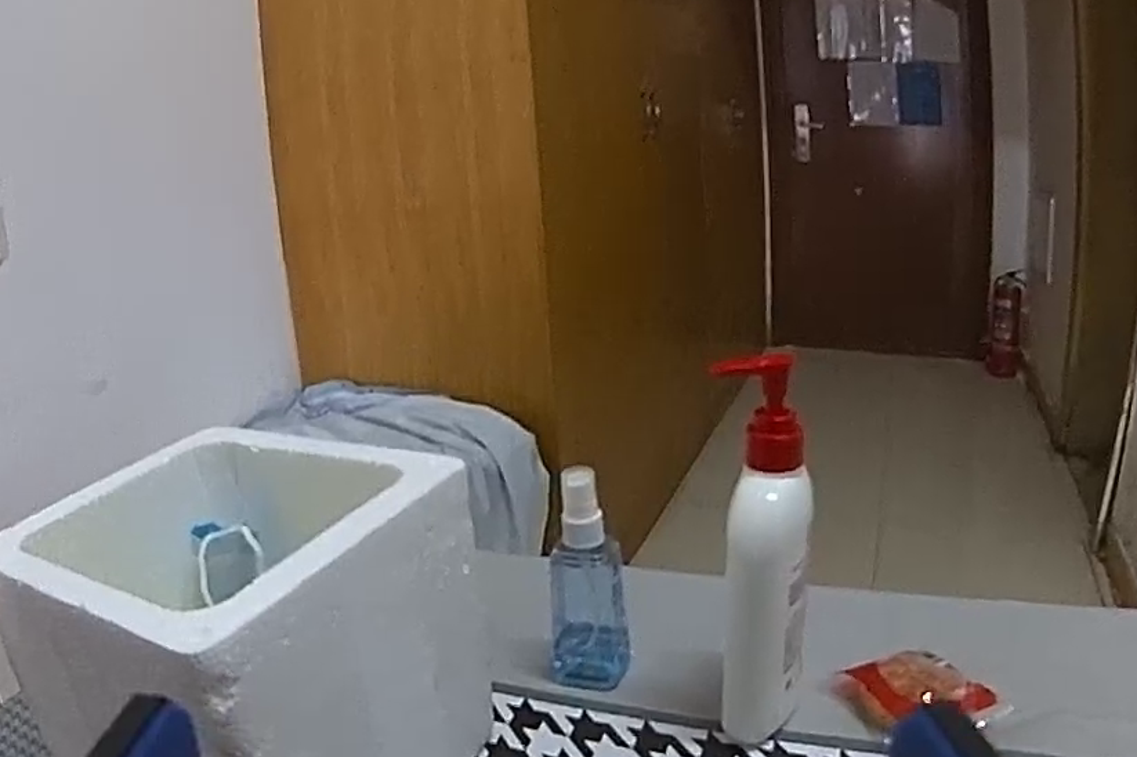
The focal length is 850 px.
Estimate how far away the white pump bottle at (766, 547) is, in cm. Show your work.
Physical size: about 4.1 cm
Edge pixels: (725, 548), (810, 546)
Size in the image = sqrt((810 - 725)^2 + (548 - 546)^2) = 85 px
Depth = focal length * physical size / size in the image = 850 * 4.1 / 85 = 41.0 cm
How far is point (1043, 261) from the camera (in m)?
2.826
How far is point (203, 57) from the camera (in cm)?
138.0
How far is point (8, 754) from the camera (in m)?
0.427
